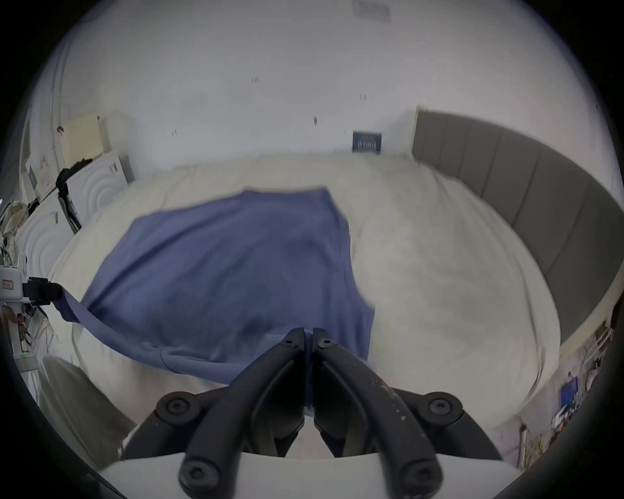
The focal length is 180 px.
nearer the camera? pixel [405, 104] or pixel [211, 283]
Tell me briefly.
Of pixel [405, 104] and pixel [211, 283], the shallower in depth is pixel [211, 283].
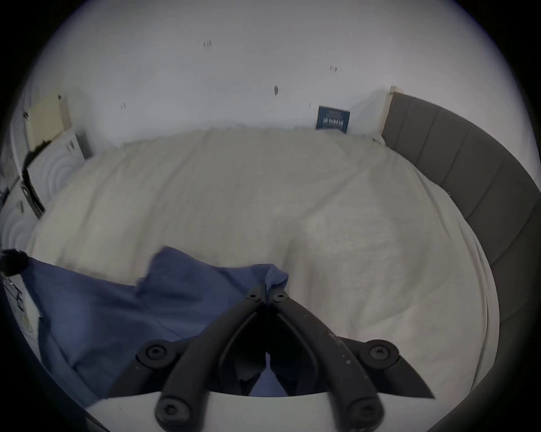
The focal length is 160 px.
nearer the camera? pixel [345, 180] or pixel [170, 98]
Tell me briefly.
Of pixel [345, 180] and pixel [170, 98], the shallower in depth is pixel [345, 180].
